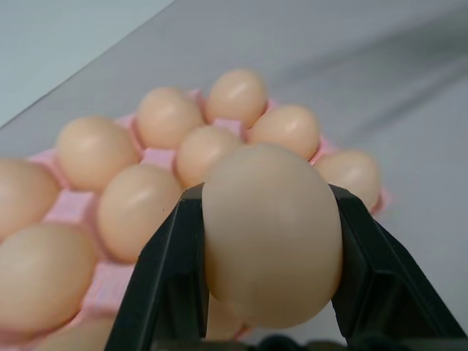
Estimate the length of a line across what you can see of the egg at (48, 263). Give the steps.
Real size ≈ 3.9 cm
Edges: (48, 223), (48, 328)
Size in the image = 328 - 223 = 105 px
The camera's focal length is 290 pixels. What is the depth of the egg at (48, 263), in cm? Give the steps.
Distance = focal length × real size / size in the image = 290 × 3.9 / 105 = 10.8 cm
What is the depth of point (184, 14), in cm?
33.1
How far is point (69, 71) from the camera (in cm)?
25.5
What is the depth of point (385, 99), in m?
0.240
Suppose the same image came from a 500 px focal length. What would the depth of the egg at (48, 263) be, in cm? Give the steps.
Distance = focal length × real size / size in the image = 500 × 3.9 / 105 = 18.6 cm
